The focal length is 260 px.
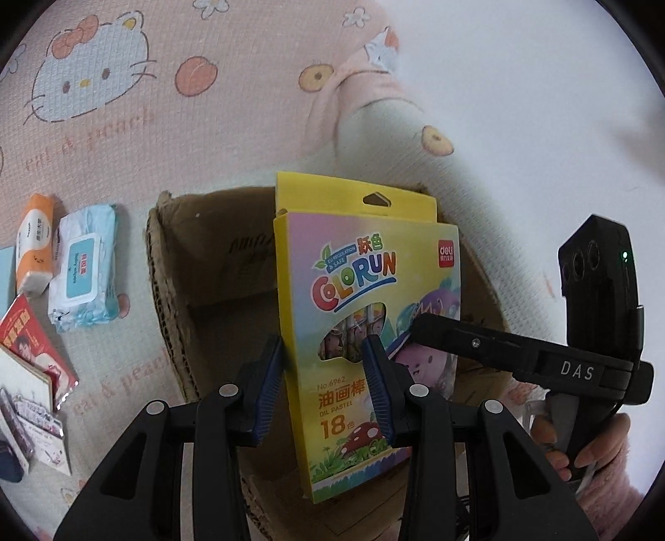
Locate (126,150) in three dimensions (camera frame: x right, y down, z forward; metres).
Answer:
(-0.286, -0.178, 0.243)

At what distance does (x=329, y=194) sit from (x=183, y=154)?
1.050ft

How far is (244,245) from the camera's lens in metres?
0.201

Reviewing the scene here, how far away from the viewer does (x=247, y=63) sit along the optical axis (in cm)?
27.7

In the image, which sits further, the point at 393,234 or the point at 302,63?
the point at 302,63

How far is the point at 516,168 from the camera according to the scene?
286mm

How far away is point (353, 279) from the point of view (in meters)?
0.126

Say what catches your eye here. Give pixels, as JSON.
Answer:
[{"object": "loose packets", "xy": [43, 423]}, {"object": "pastel box", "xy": [363, 331]}]

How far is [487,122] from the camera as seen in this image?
0.967ft

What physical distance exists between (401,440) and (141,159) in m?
0.420

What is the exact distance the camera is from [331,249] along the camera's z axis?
0.394 feet

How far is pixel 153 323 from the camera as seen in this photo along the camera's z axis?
257 mm

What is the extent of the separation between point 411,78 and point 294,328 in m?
0.484

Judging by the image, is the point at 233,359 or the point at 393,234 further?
the point at 233,359

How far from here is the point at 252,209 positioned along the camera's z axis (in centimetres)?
17.8

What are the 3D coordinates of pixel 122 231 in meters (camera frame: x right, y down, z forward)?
(-0.296, -0.064, 0.275)

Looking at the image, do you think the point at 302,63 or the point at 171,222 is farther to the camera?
the point at 302,63

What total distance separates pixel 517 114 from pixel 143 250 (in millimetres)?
592
